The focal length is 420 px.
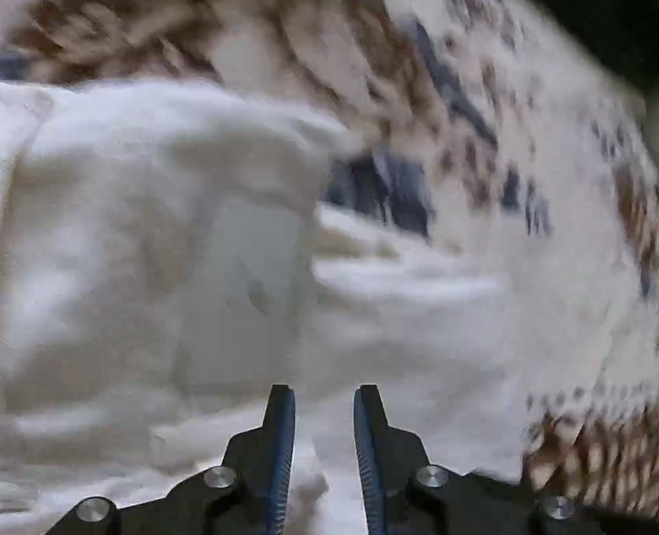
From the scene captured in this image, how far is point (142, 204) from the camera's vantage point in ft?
0.388

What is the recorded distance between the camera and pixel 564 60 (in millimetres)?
501

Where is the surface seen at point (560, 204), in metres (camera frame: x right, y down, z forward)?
(0.206, -0.059, 0.329)

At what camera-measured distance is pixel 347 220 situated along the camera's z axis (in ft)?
0.709

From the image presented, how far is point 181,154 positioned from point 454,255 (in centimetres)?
17.6

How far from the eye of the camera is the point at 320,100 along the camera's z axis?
0.244 meters

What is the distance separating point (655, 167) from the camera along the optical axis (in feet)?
1.931

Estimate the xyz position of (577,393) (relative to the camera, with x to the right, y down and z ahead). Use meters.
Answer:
(0.203, 0.100, 0.285)

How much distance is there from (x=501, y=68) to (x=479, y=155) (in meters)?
0.161

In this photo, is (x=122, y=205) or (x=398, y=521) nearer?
(x=398, y=521)

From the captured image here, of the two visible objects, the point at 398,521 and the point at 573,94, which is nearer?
the point at 398,521

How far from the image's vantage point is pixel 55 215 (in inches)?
4.12

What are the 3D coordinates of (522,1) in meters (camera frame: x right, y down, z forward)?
(0.315, -0.440, 0.525)

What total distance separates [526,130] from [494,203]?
0.121 m

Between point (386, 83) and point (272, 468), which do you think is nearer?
point (272, 468)

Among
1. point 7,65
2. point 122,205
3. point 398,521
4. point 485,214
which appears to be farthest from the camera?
point 485,214

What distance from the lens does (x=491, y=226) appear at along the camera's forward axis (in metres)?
0.272

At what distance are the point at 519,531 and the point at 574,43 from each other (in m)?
0.813

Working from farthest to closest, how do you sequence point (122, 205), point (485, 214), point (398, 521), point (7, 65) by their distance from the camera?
point (485, 214), point (7, 65), point (122, 205), point (398, 521)

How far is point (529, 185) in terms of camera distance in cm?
31.1

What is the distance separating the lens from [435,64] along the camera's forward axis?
0.313 meters

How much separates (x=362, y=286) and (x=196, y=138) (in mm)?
93

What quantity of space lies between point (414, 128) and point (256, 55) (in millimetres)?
116
